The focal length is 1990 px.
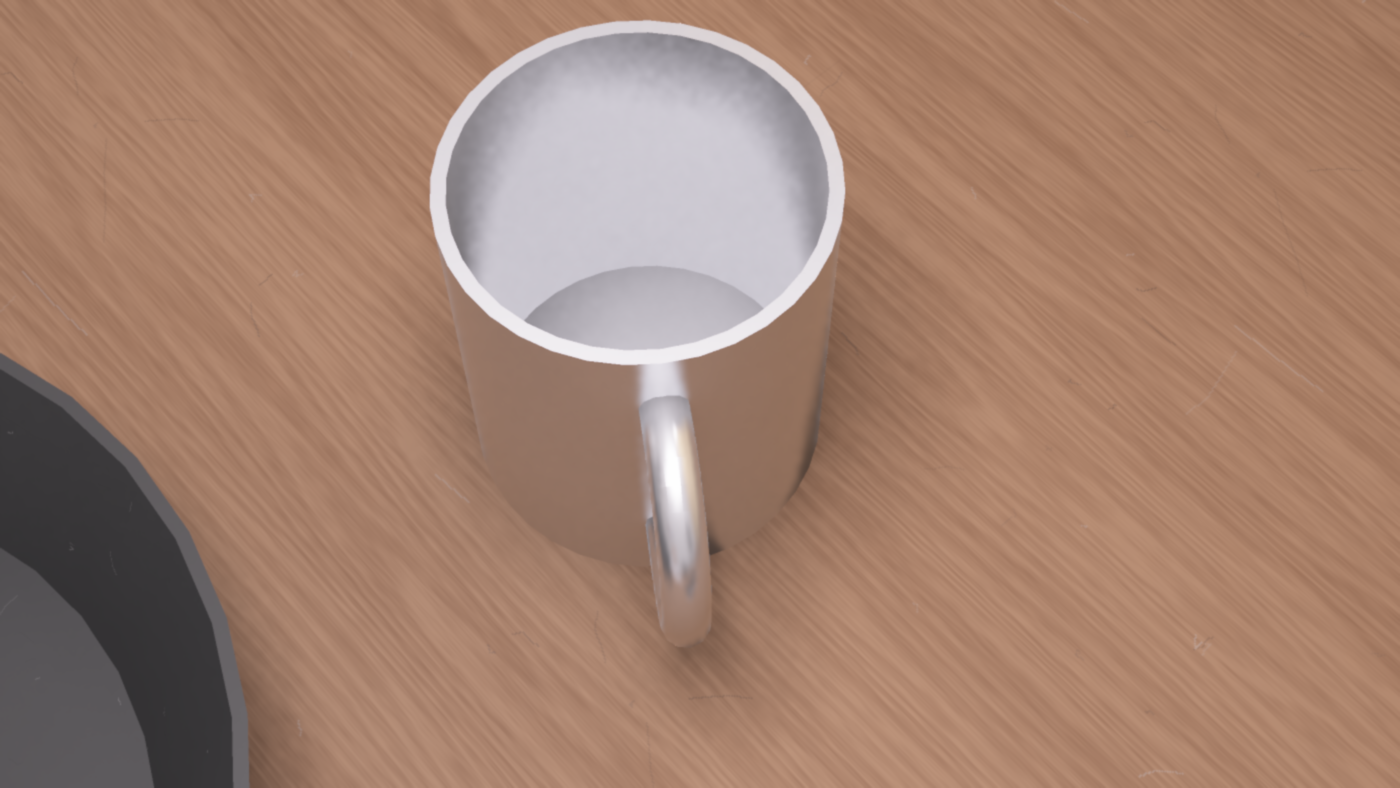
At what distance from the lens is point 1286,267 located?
48.3 centimetres

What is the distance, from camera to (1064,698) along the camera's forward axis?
16.96 inches

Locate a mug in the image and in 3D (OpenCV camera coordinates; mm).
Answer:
(642, 250), at (-14, -34, 473)

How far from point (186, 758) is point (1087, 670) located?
0.192 meters

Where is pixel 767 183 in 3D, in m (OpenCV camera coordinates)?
(0.015, -0.045, 0.429)

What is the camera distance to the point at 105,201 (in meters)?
0.493

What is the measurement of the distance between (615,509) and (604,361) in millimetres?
63

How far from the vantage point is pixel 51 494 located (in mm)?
425

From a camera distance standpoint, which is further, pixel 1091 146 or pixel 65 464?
pixel 1091 146

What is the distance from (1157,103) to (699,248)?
0.129m

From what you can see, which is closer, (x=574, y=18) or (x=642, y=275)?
(x=642, y=275)

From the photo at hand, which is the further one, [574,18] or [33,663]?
[574,18]

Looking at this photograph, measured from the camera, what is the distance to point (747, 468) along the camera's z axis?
0.417 m

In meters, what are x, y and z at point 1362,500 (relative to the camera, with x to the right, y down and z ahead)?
(0.151, 0.024, 0.453)

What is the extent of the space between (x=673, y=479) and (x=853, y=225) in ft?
0.465

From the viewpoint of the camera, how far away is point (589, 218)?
0.456 metres

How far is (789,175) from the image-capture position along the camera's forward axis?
16.41 inches

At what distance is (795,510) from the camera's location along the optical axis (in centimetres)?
45.2
